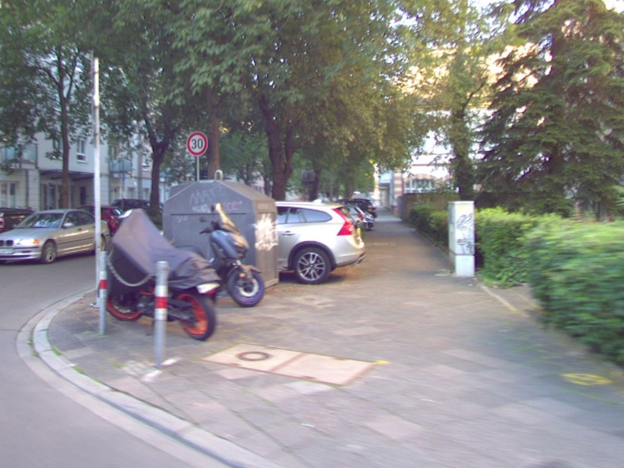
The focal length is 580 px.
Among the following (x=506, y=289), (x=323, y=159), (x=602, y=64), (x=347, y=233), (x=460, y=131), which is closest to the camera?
(x=506, y=289)

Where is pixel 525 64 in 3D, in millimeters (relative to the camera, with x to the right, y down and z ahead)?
(7135, -5682, 21093)

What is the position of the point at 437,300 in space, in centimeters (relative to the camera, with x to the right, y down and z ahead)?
(173, 91, 879)

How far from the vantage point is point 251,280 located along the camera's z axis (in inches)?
316

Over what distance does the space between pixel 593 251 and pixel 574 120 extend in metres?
16.7

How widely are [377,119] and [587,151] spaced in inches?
288

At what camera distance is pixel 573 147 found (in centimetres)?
1994

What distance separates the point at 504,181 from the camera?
69.9 feet

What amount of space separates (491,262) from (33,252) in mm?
10749

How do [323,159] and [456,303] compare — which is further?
[323,159]

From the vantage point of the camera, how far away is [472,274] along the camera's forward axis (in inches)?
461

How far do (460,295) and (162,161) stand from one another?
25552 mm

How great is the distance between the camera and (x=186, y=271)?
18.6 ft

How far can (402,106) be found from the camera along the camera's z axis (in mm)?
19080

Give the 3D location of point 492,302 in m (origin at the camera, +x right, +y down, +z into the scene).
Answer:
(2.40, 0.90, 8.56)

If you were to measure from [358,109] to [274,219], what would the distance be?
8038mm

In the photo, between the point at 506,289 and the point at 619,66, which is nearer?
the point at 506,289

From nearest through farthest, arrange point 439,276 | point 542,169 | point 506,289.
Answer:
point 506,289
point 439,276
point 542,169

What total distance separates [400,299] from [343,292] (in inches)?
35.9

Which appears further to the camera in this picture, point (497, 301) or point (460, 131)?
point (460, 131)

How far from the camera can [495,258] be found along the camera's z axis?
10991 millimetres

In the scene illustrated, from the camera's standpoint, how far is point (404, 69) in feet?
35.7

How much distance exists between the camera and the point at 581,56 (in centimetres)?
1958
